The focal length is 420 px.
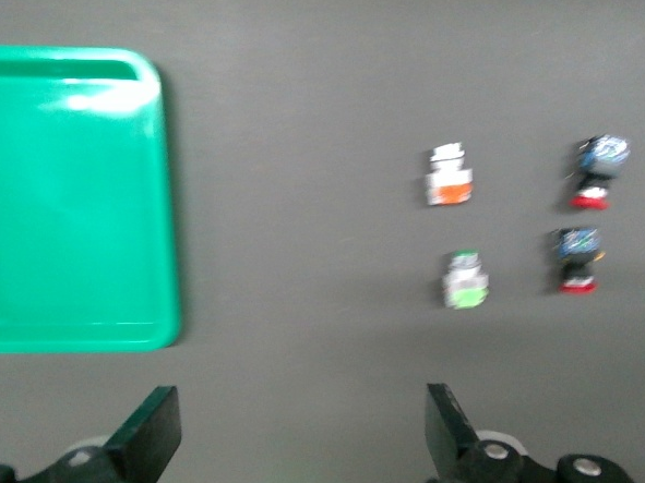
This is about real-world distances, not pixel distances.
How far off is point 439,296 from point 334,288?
0.13 metres

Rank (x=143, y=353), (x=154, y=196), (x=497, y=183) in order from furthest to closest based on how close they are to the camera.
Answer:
1. (x=143, y=353)
2. (x=497, y=183)
3. (x=154, y=196)

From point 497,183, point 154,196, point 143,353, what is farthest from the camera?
point 143,353

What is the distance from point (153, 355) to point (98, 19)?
0.39 meters

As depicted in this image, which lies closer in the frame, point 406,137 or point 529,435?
point 406,137

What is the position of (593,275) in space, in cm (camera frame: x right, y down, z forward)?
(33.4, 4.2, 51.0)

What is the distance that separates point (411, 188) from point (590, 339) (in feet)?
1.00

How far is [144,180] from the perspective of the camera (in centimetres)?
48.3

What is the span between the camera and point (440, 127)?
0.48m

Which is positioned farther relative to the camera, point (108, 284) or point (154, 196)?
point (108, 284)

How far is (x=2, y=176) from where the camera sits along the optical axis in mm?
481

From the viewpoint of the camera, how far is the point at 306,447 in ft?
1.80

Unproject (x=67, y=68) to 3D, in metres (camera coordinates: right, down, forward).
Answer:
(-0.268, -0.182, 0.450)

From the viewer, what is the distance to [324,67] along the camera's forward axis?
466mm

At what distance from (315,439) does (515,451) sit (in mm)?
492

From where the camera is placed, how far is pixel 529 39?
0.46 meters

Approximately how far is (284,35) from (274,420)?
46.1cm

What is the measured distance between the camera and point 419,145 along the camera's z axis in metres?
0.48

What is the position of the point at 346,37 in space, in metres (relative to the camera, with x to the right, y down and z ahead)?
(0.026, -0.221, 0.461)

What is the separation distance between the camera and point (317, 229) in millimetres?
498

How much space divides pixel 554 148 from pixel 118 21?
1.648 feet

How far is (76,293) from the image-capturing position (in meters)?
0.51

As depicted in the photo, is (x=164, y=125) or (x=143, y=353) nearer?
(x=164, y=125)
